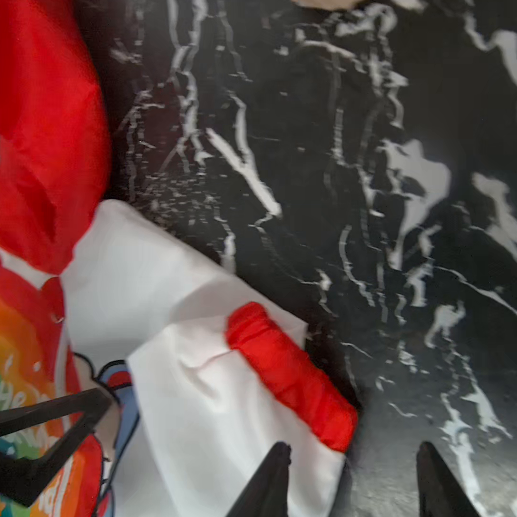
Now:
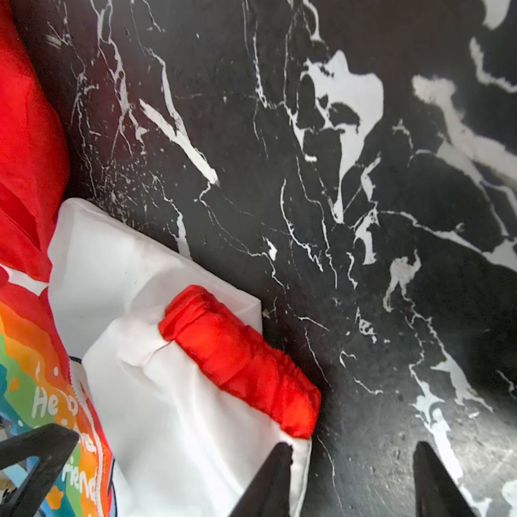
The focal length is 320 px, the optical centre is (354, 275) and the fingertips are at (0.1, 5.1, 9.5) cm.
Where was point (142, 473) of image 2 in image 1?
[176, 471]
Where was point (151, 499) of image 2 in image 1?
[182, 496]
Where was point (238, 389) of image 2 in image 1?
[290, 400]
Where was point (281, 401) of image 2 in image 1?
[323, 415]
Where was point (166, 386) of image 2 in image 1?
[221, 390]
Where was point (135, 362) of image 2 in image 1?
[194, 365]
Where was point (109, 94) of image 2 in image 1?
[172, 116]
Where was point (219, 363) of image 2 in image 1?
[277, 374]
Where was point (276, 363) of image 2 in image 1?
[320, 380]
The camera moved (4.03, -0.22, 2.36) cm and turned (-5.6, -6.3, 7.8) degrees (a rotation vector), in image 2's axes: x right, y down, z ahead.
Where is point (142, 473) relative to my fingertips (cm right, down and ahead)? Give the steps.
Same point in image 1: (176, 471)
Lens distortion: small
Without the rotation = (176, 471) rotated by (5.6, 6.3, -7.8) degrees = (250, 440)
Shift in x = 250 − 142 = 108 px
Pixels from centre = 250 − 354 = -104 px
Depth = (focal length × move right − pixels from centre × move ahead) / shift = (320 × 4.03 − (-104) × 2.36) / 108 = (1289.6 − (-245.44)) / 108 = 1535.04 / 108 = 14.2 cm
Right of the camera ≈ -9.4 cm
Down from the camera ≈ 8.1 cm
Offset = (right, down, depth) − fingertips = (-9.4, 8.1, 14.2) − (0.1, 5.1, 9.5) = (-9.5, 3.0, 4.7) cm
Between the fingers? no
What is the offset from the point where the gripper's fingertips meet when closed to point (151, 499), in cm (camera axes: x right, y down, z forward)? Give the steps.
Same point in image 1: (182, 496)
Lens distortion: small
Without the rotation = (182, 496) rotated by (5.6, 6.3, -7.8) degrees = (259, 461)
Shift in x = 259 − 151 = 108 px
Pixels from centre = 259 − 354 = -95 px
Depth = (focal length × move right − pixels from centre × move ahead) / shift = (320 × 4.03 − (-95) × 2.36) / 108 = (1289.6 − (-224.2)) / 108 = 1513.8 / 108 = 14.0 cm
Right of the camera ≈ -8.9 cm
Down from the camera ≈ 9.1 cm
Offset = (right, down, depth) − fingertips = (-8.9, 9.1, 14.0) − (0.1, 5.1, 9.5) = (-9.0, 4.0, 4.5) cm
Between the fingers? no
